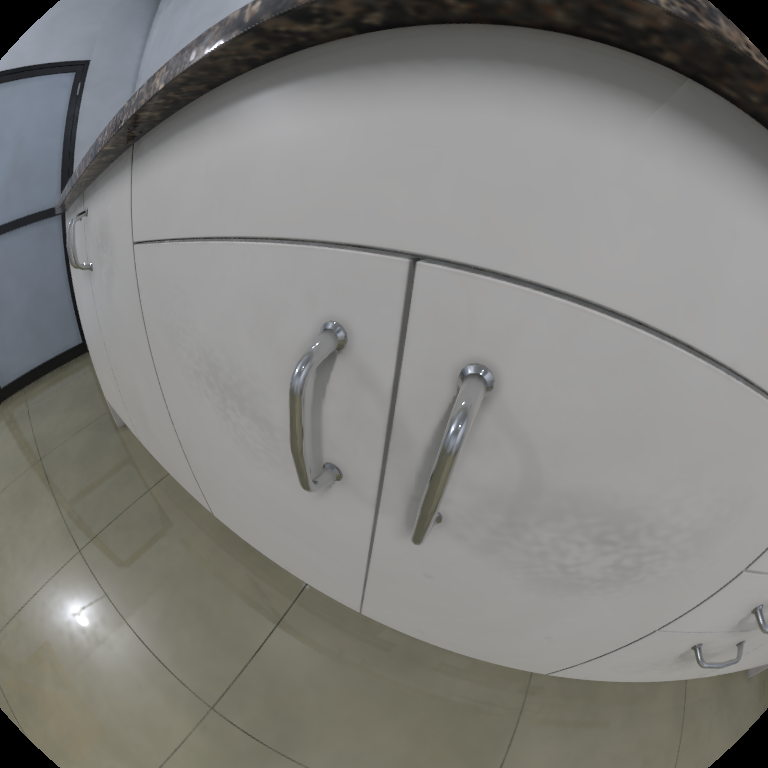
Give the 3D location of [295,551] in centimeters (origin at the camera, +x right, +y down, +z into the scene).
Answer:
(-14.0, 26.5, 41.5)

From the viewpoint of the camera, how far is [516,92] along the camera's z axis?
0.271 ft

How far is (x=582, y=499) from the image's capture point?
6.26 inches

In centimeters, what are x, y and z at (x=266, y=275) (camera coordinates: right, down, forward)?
(-8.3, -7.7, 19.5)

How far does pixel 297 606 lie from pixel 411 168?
2.603 feet

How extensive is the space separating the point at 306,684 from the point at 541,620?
0.52m

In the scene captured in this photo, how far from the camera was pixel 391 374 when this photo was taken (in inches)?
7.27

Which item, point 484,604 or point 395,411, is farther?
point 484,604

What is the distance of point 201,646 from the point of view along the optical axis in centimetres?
40.7

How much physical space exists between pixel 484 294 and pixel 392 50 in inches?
5.86

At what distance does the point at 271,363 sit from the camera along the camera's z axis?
23.2cm

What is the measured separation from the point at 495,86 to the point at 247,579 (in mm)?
892

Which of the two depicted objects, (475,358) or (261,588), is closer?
(475,358)

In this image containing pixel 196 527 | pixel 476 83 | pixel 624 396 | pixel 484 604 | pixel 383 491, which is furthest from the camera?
pixel 196 527

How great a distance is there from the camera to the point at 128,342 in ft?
1.34

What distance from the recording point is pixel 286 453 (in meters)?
0.28

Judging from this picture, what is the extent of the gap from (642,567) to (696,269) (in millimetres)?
231

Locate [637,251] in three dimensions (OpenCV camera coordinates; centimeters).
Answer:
(11.4, -6.0, 9.3)

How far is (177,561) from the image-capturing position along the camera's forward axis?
573 millimetres

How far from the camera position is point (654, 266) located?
91 millimetres

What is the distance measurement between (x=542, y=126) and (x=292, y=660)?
837 mm

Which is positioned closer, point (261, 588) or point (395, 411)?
point (395, 411)

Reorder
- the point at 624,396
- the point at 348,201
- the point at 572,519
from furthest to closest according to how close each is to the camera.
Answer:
the point at 572,519, the point at 348,201, the point at 624,396
